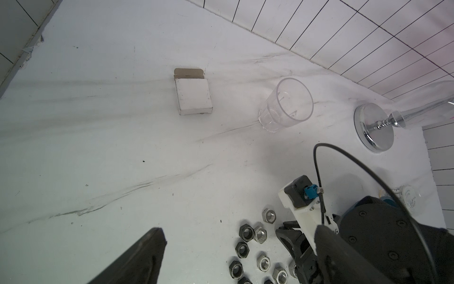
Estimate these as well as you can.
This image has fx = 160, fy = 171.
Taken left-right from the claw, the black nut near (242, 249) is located 1.6 centimeters right.
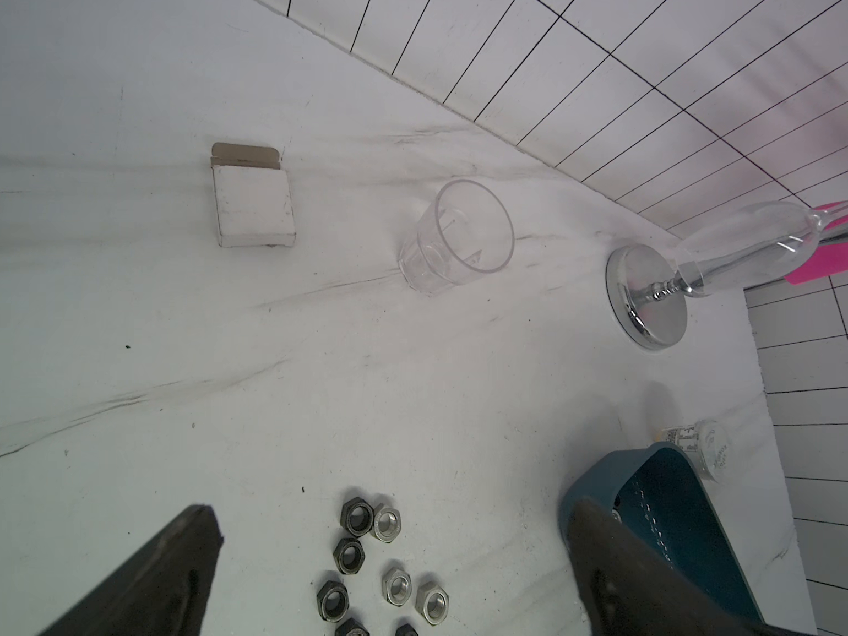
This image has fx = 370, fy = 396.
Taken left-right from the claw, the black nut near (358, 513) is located 1.6 centimeters left.
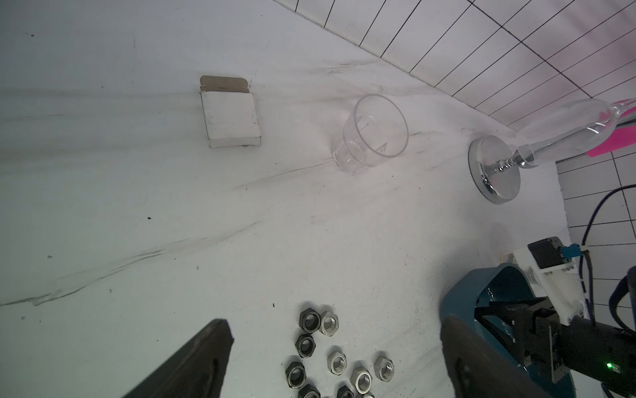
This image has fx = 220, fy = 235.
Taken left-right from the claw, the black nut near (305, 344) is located 2.5 centimeters left.
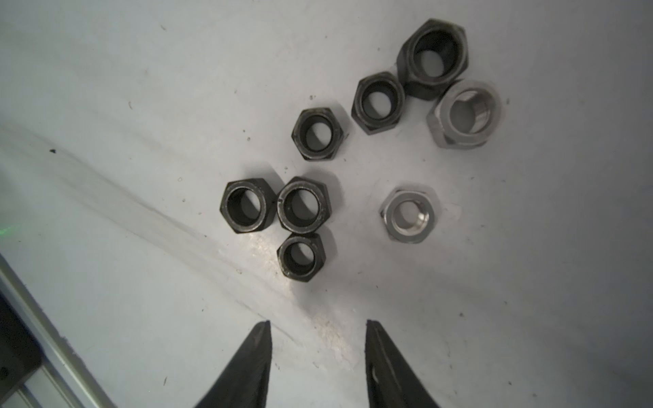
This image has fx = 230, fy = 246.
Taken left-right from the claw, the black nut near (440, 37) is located 4.7 centimeters right.
